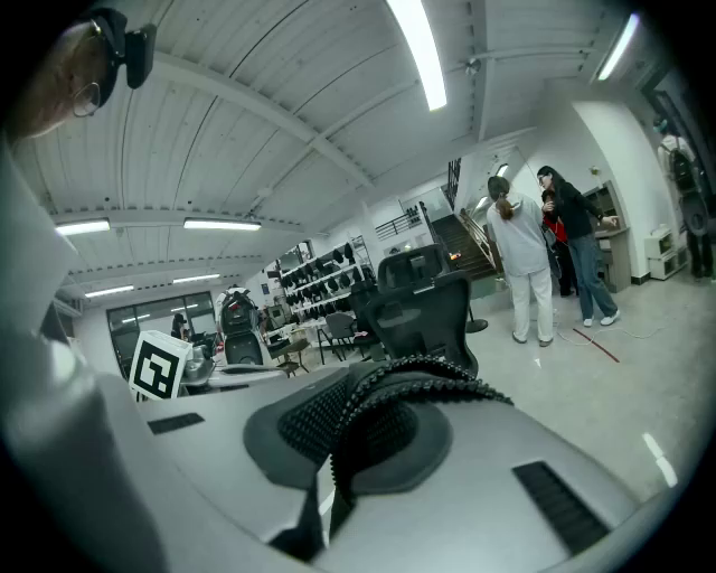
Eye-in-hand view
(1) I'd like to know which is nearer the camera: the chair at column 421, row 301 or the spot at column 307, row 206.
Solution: The chair at column 421, row 301.
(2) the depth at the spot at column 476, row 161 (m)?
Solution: 2.755 meters.
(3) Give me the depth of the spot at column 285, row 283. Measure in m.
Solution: 3.643 meters.
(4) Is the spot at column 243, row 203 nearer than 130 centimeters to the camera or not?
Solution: No.
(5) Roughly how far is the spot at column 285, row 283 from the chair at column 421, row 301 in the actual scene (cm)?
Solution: 347.6 centimeters.
